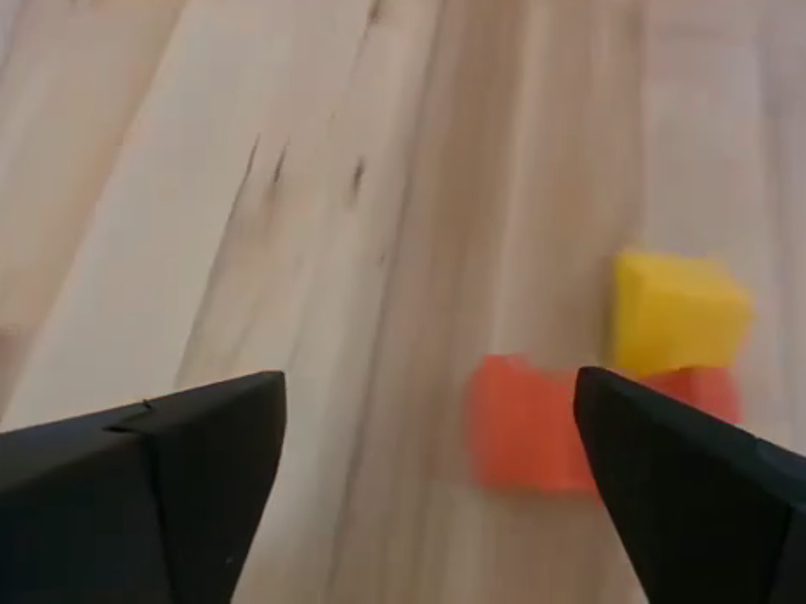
> If a scanner swept across the photo starting from its left edge, which would it reach first, the yellow block located at [673, 309] or the orange block located at [528, 424]?
the orange block
> If you stood facing the lens, would the yellow block located at [673, 309] be on your right compared to the orange block located at [528, 424]?
no
